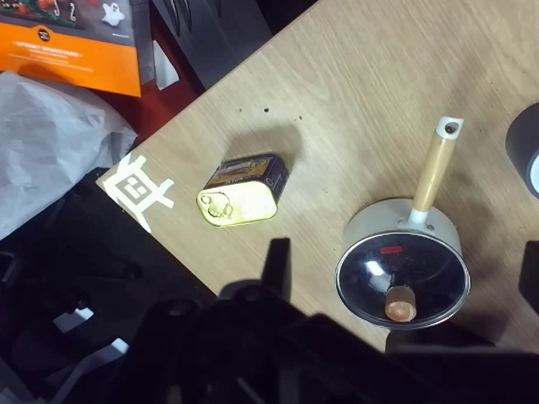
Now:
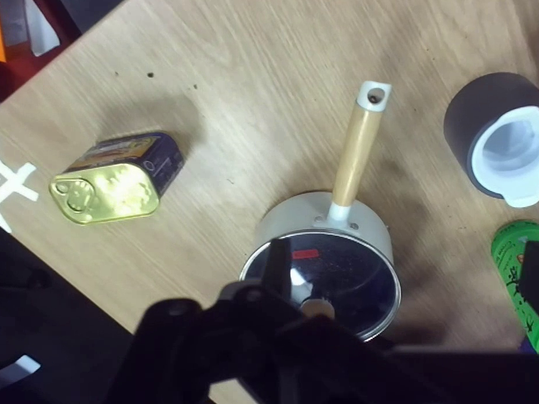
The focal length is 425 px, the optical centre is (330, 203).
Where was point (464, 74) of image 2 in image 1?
[523, 101]
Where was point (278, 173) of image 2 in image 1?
[364, 183]
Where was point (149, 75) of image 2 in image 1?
[265, 110]
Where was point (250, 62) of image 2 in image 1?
[345, 97]
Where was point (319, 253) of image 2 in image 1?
[402, 249]
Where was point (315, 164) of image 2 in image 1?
[395, 176]
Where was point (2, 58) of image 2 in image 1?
[138, 94]
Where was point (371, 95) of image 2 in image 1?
[447, 127]
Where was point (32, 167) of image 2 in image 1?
[171, 182]
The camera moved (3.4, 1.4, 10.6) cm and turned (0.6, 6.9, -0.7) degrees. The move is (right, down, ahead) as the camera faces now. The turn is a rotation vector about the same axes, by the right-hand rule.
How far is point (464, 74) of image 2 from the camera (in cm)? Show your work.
Match in image 1: (523, 101)
Lens distortion: small
Without the rotation = (523, 101) rotated by (-0.6, -6.9, 0.7) degrees = (465, 112)
Parallax in y = 112 - 74 = 38 px
Pixels from centre = 112 - 203 = -91 px
Depth = (focal length * move down - pixels from centre * move ahead) / parallax = (425 * 1.4 - (-91) * 10.6) / 38 = (595 - (-964.6)) / 38 = 1559.6 / 38 = 41.0 cm
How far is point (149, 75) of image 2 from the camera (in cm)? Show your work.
Match in image 1: (265, 110)
Lens distortion: small
Without the rotation = (265, 110) rotated by (-0.6, -6.9, 0.7) degrees = (213, 111)
Parallax in x = 213 - 149 = 64 px
Pixels from centre = 213 - 330 = -117 px
Depth = (focal length * move right - pixels from centre * move ahead) / parallax = (425 * 3.4 - (-117) * 10.6) / 64 = (1445 - (-1240.2)) / 64 = 2685.2 / 64 = 42.0 cm
